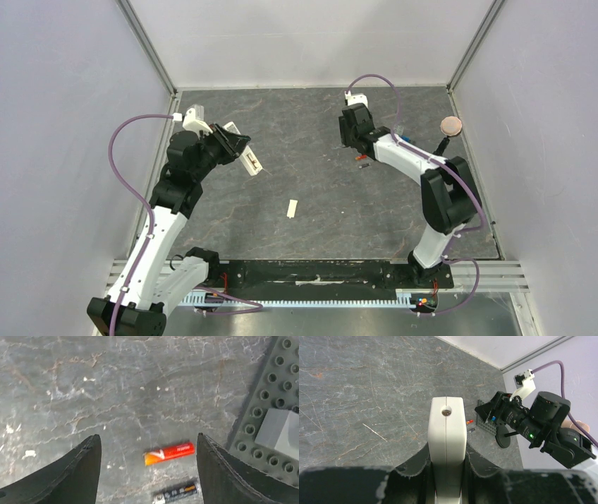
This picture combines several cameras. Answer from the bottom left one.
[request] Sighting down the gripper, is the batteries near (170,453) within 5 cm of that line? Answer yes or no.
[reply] no
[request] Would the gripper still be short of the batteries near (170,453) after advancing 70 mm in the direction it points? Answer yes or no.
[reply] no
